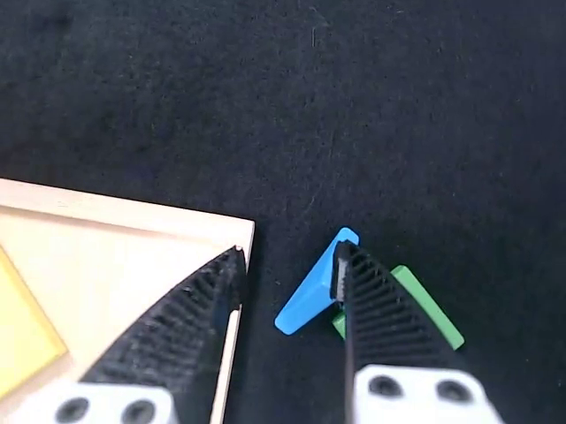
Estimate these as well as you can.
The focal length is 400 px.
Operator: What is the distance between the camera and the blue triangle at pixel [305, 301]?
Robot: Roughly 14.9 centimetres from the viewpoint.
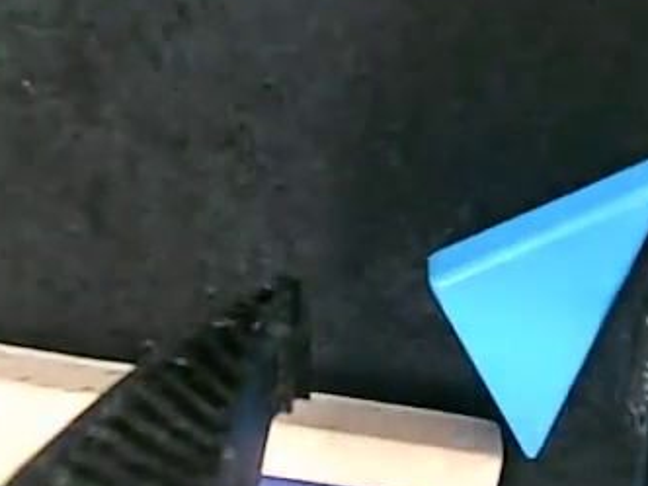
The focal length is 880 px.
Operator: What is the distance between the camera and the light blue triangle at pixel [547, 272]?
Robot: Roughly 12.3 centimetres from the viewpoint.
